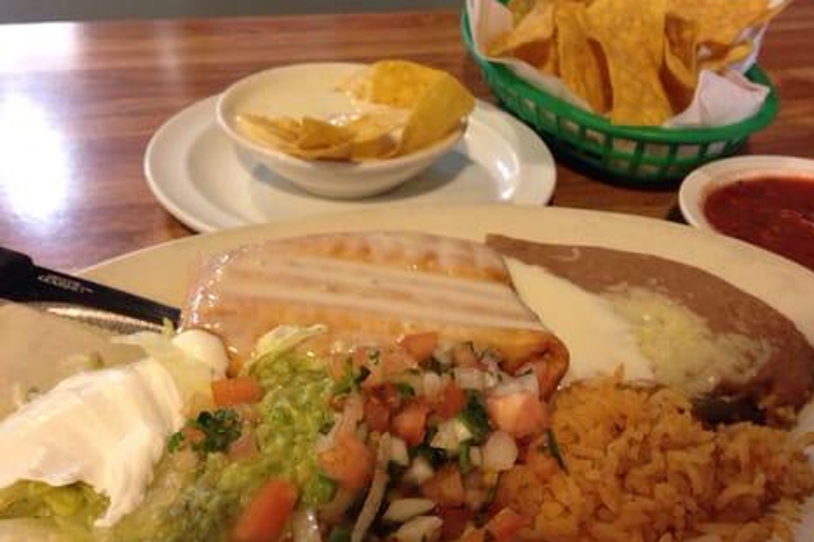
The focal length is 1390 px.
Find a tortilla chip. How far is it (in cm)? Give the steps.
Pixel: (581, 58)
Endpoints: (562, 2), (600, 112)
Span in pixels = √((600 − 562)² + (112 − 2)²) = 116 px
True span ≈ 5.1 cm
Depth = focal length × true span / span in pixels = 1390 × 5.1 / 116 = 61.1 cm
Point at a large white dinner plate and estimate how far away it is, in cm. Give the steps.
Pixel: (271, 197)
Endpoints: (145, 176), (553, 166)
Span in pixels = √((553 − 145)² + (176 − 166)²) = 408 px
True span ≈ 17.7 cm
Depth = focal length × true span / span in pixels = 1390 × 17.7 / 408 = 60.3 cm
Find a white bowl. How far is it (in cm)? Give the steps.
Pixel: (319, 105)
Endpoints: (229, 88), (415, 175)
Span in pixels = √((415 − 229)² + (175 − 88)²) = 205 px
True span ≈ 9.2 cm
Depth = focal length × true span / span in pixels = 1390 × 9.2 / 205 = 62.4 cm
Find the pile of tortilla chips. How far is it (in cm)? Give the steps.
Pixel: (382, 121)
Endpoints: (255, 142), (471, 94)
Span in pixels = √((471 − 255)² + (142 − 94)²) = 221 px
True span ≈ 9.3 cm
Depth = focal length × true span / span in pixels = 1390 × 9.3 / 221 = 58.5 cm
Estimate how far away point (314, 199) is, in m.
0.59
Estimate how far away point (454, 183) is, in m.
0.61
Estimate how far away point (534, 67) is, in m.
0.62
